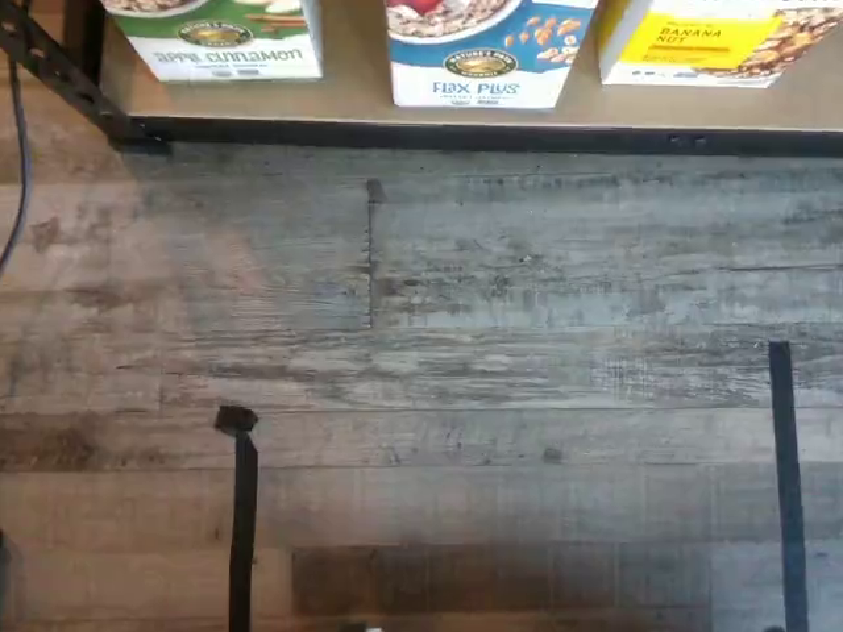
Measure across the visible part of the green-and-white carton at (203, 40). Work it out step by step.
Actual size ≈ 12.8 cm
Opposite edges: (129, 40), (320, 40)
Size in pixels = 320 - 129 = 191 px
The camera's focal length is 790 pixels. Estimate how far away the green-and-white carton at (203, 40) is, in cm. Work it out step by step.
Depth = focal length · actual size / size in pixels = 790 · 12.8 / 191 = 52.9 cm
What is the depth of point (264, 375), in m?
0.682
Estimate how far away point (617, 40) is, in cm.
56.7
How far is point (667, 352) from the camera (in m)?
0.685
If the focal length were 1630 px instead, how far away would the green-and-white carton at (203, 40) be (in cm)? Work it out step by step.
Depth = focal length · actual size / size in pixels = 1630 · 12.8 / 191 = 109.2 cm
